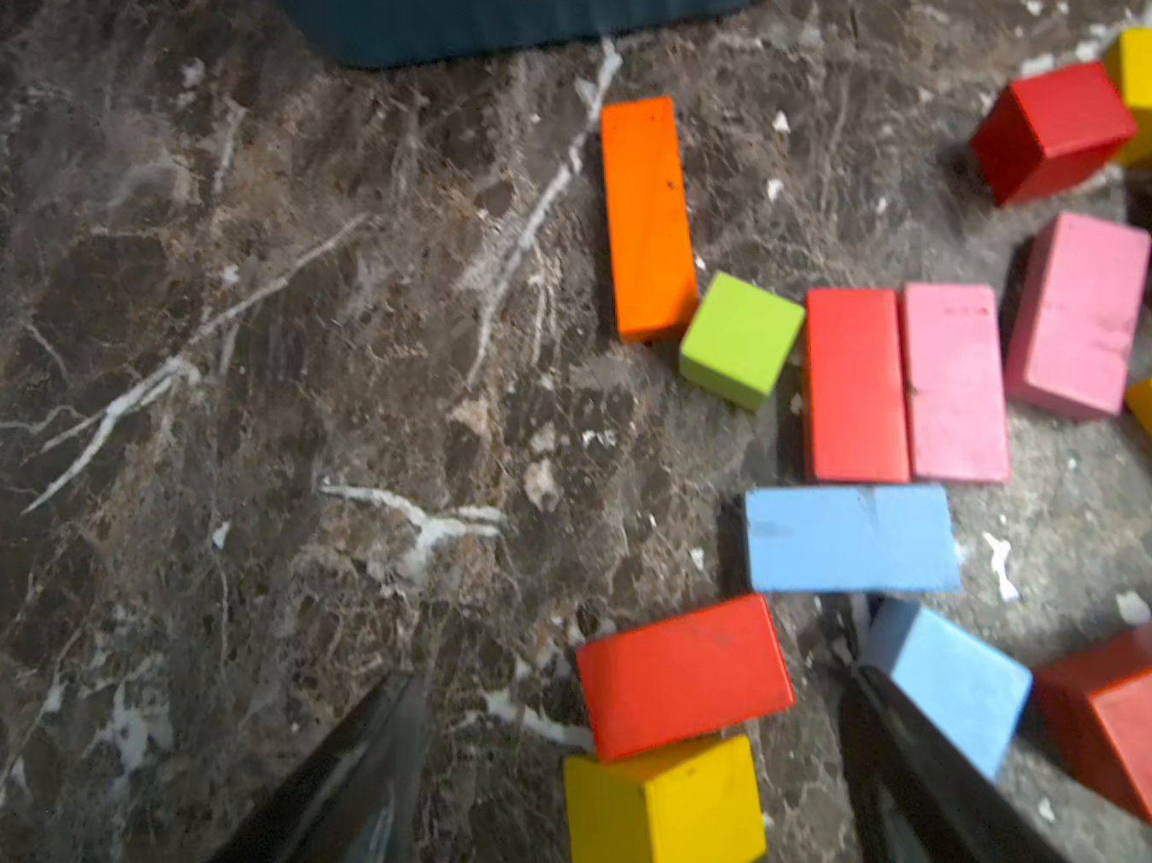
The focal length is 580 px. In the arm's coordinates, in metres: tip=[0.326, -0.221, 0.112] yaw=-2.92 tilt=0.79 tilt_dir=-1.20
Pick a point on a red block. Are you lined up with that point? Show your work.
Red block: at (679, 677)
Going straight down, the gripper lands at: (665, 631)
Error right in the picture ≈ 0.004 m
Error up in the picture ≈ -0.012 m
Picture right, in the arm's axes = (cos(yaw), sin(yaw)) = (cos(-2.92), sin(-2.92)) = (-0.976, -0.220)
Picture up, in the arm's axes = (-sin(yaw), cos(yaw)) = (0.220, -0.976)
Move = error right · picture right + error up · picture up = 0.004 · (-0.976, -0.220) + (-0.012) · (0.220, -0.976) = (-0.007, 0.011) m
Goal = tip + move = (0.326, -0.221) + (-0.007, 0.011) = (0.319, -0.210) m
Length of the move = √((-0.007)² + 0.011²) = 0.013 m
Lined up (within 0.02 m)? 0.013 < 0.02, so yes
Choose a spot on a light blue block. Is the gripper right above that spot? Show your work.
Light blue block: at (829, 538)
Going straight down, the gripper lands at: (665, 631)
Error right in the picture ≈ 0.051 m
Error up in the picture ≈ 0.024 m
Picture right, in the arm's axes = (cos(yaw), sin(yaw)) = (cos(-2.92), sin(-2.92)) = (-0.976, -0.220)
Picture up, in the arm's axes = (-sin(yaw), cos(yaw)) = (0.220, -0.976)
Move = error right · picture right + error up · picture up = 0.051 · (-0.976, -0.220) + 0.024 · (0.220, -0.976) = (-0.044, -0.035) m
Goal = tip + move = (0.326, -0.221) + (-0.044, -0.035) = (0.282, -0.256) m
Length of the move = √((-0.044)² + (-0.035)²) = 0.056 m
Lined up (within 0.02 m)? 0.056 ≥ 0.02, so no
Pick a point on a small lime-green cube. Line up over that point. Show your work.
Small lime-green cube: at (743, 331)
Going straight down, the gripper lands at: (665, 631)
Error right in the picture ≈ 0.028 m
Error up in the picture ≈ 0.083 m
Picture right, in the arm's axes = (cos(yaw), sin(yaw)) = (cos(-2.92), sin(-2.92)) = (-0.976, -0.220)
Picture up, in the arm's axes = (-sin(yaw), cos(yaw)) = (0.220, -0.976)
Move = error right · picture right + error up · picture up = 0.028 · (-0.976, -0.220) + 0.083 · (0.220, -0.976) = (-0.009, -0.087) m
Goal = tip + move = (0.326, -0.221) + (-0.009, -0.087) = (0.317, -0.308) m
Length of the move = √((-0.009)² + (-0.087)²) = 0.087 m
Lined up already (within 0.02 m)? 0.087 ≥ 0.02, so no
